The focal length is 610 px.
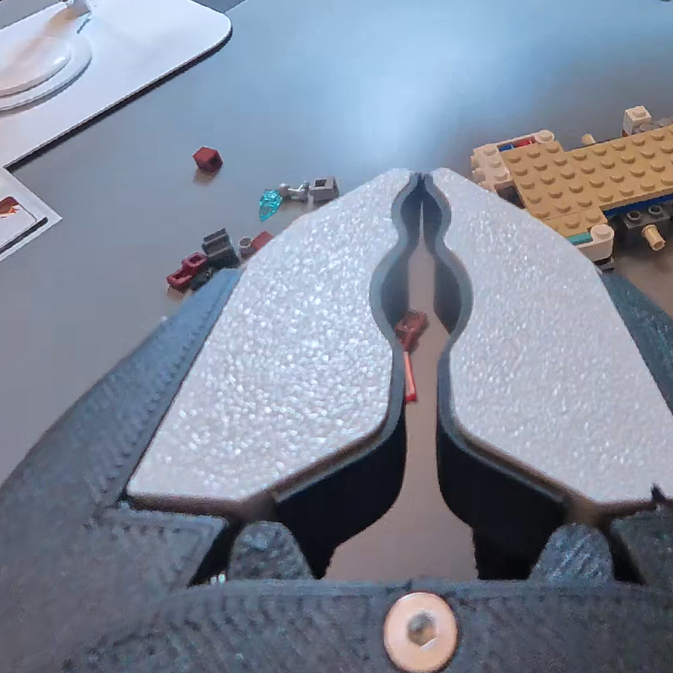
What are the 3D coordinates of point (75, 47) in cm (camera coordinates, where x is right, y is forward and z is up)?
(-16.4, 38.4, 18.6)

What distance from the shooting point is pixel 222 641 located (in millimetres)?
57

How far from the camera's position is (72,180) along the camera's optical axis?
318 mm

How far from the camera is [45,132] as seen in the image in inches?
13.40

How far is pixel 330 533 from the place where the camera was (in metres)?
0.079

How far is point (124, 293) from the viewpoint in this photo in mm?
264

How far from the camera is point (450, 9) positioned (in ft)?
1.091

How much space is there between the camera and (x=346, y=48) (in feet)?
1.093

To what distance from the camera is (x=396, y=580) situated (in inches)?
7.04

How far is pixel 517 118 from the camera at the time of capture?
266mm
